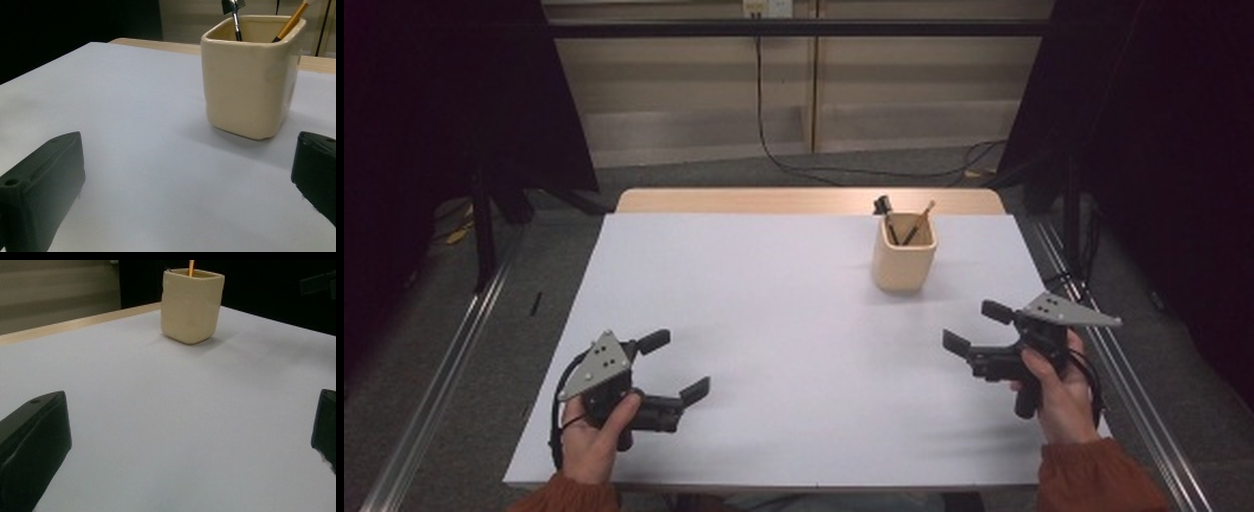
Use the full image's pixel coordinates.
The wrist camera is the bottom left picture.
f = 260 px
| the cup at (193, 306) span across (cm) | 10.1 |
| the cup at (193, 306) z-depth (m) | 0.401 |
